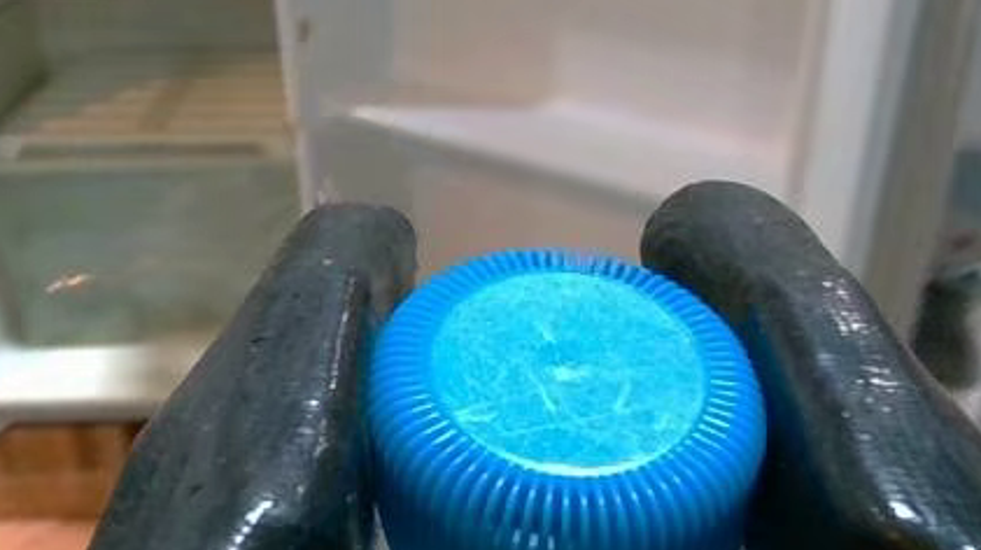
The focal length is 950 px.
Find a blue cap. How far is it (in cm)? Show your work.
Position in the image: (565, 411)
Endpoints: (373, 459), (760, 459)
Size in the image = 760 - 373 = 387 px
True size ~ 2.7 cm
Depth = focal length * true size / size in the image = 950 * 2.7 / 387 = 6.6 cm
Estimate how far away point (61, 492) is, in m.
1.002
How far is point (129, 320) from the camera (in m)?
0.993
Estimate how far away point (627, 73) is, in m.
0.572
